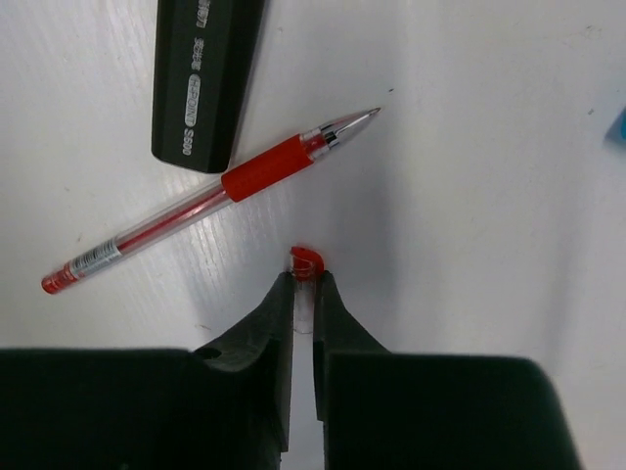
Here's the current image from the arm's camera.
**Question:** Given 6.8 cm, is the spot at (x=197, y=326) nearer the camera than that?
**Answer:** no

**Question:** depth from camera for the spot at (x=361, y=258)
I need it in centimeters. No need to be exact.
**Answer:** around 14 cm

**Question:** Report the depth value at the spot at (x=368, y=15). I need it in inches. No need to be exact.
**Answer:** around 4 in

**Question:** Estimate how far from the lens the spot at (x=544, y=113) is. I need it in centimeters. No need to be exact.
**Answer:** around 12 cm

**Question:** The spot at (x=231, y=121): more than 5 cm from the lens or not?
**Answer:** yes

